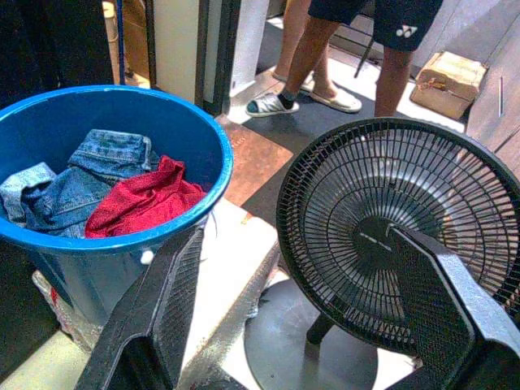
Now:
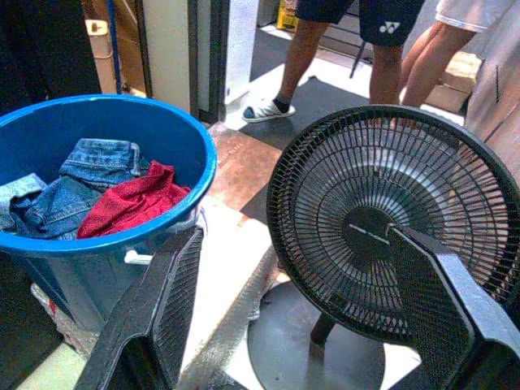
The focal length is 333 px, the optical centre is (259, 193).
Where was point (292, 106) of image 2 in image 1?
[296, 103]
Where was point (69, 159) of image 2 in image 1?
[79, 150]
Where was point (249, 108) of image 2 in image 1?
[253, 102]
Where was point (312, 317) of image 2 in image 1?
[309, 317]
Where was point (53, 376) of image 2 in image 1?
[48, 363]
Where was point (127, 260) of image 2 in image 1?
[143, 261]
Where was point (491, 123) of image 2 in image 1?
[494, 133]
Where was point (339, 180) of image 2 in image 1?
[350, 190]
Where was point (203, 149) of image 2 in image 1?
[218, 148]
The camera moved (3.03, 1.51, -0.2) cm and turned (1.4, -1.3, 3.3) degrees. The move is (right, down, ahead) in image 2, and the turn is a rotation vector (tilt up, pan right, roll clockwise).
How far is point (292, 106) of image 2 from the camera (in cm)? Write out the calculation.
Match in image 1: (296, 103)
Lens distortion: small
Without the rotation = (296, 103) rotated by (-1.4, 1.3, -3.3) degrees = (298, 109)
Disparity in x = 298 - 292 = 6 px, too small to triangulate
Depth by eye ≈ 159.2 cm
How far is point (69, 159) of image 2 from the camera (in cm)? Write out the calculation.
Match in image 1: (79, 150)
Lens distortion: small
Without the rotation = (79, 150) rotated by (-1.4, 1.3, -3.3) degrees = (87, 169)
Disparity in x = 87 - 69 = 18 px
Pixels from centre = 87 - 259 = -172 px
Depth = (focal length * move right - pixels from centre * move ahead) / disparity = (333 * 3.03 - (-172) * (-0.2)) / 18 = (1008.99 - 34.4) / 18 = 974.59 / 18 = 54.1 cm
